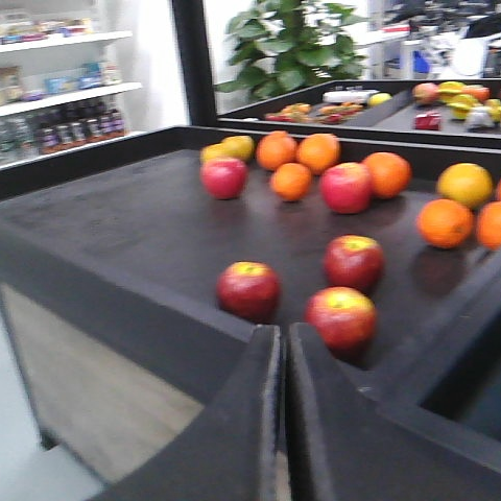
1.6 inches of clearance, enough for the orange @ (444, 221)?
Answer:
nope
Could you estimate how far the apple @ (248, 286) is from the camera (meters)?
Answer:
0.578 meters
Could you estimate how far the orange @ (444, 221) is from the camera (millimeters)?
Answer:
733 millimeters
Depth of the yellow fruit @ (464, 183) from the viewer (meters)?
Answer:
0.854 meters
